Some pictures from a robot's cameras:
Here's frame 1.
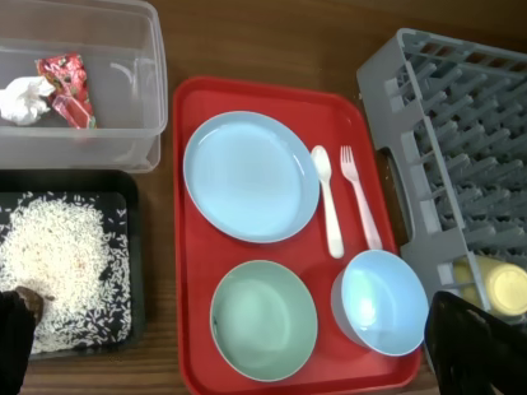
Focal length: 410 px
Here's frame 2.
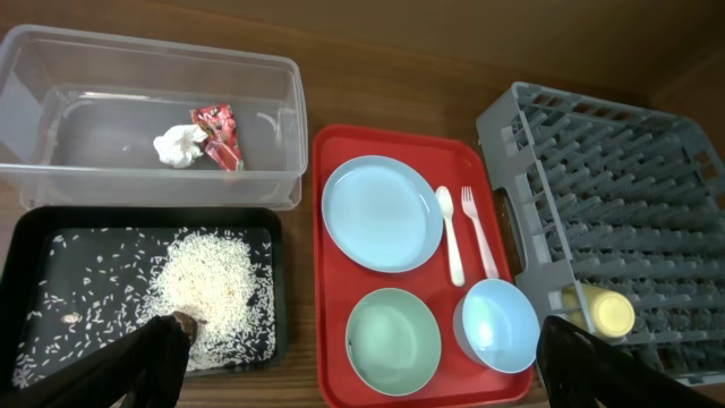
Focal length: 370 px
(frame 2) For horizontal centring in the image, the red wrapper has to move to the right.
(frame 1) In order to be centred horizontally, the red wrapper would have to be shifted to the right.
